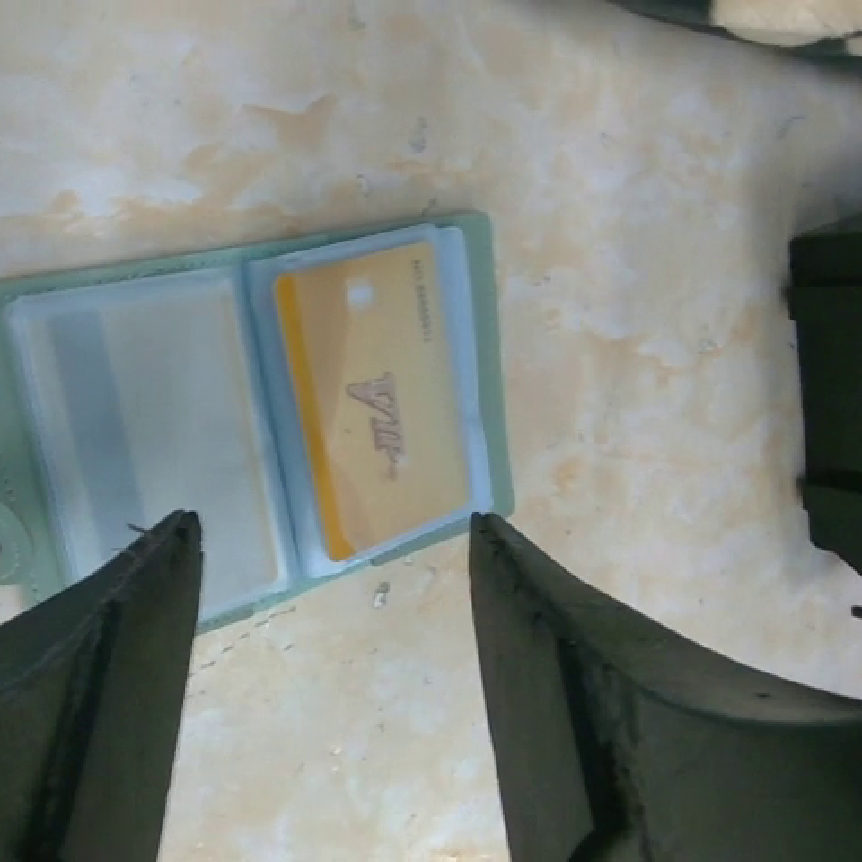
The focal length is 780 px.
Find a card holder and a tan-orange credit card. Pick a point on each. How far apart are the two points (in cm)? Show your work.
Card holder: at (255, 385), depth ≈ 21.3 cm
Tan-orange credit card: at (361, 304), depth ≈ 22.2 cm
Difference in the image plane ≈ 3.8 cm
Depth difference = 22.2 - 21.3 = 0.9 cm
Distance = sqrt(difference in the image plane^2 + depth difference^2) = sqrt(3.8^2 + 0.9^2) = 3.9 cm
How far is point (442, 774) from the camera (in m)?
0.278
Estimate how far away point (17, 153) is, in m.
0.187
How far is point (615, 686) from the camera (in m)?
0.077
